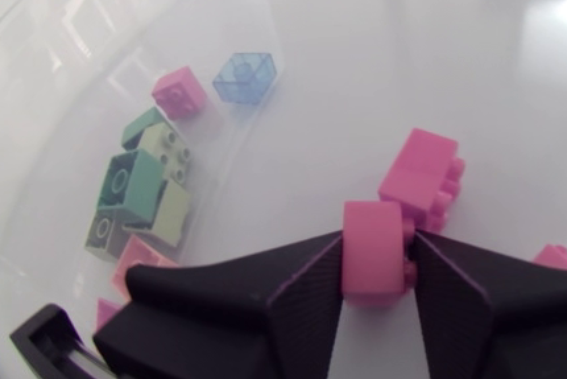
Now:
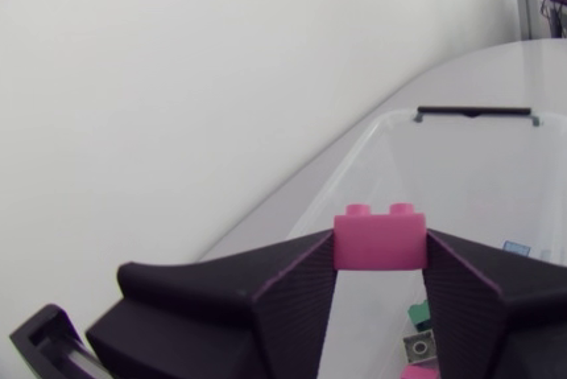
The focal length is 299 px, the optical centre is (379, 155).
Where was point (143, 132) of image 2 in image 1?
out of view
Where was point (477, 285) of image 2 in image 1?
on the gripper
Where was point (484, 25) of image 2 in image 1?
out of view
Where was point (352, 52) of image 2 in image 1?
out of view
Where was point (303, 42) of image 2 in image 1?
out of view
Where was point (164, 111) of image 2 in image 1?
out of view
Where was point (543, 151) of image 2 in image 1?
out of view
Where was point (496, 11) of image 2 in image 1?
out of view
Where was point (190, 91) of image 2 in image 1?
out of view
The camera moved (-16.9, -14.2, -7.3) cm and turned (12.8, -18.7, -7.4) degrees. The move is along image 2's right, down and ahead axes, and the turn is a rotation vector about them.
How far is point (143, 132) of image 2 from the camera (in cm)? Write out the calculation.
Same point in image 1: out of view, so can't triangulate
Depth by eye ~ 36.0 cm
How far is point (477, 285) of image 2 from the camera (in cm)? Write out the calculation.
Same point in image 1: it moves with the camera, so can't triangulate
Depth by eye ~ 5.3 cm
